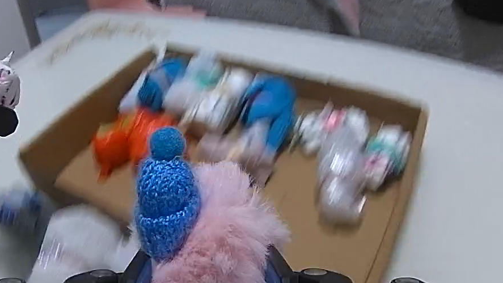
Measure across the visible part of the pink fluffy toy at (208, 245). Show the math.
Physical span: about 3.9 cm
Opposite edges: (136, 229), (265, 259)
Apparent span = sqrt((265 - 136)^2 + (259 - 229)^2) = 132 px
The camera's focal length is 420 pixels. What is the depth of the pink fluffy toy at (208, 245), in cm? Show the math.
Distance from the camera = focal length * physical span / apparent span = 420 * 3.9 / 132 = 12.4 cm
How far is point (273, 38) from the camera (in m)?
0.58
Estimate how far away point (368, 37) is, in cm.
110.8
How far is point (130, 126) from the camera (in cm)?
39.4
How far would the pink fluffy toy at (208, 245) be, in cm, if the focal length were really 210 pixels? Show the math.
Distance from the camera = focal length * physical span / apparent span = 210 * 3.9 / 132 = 6.2 cm
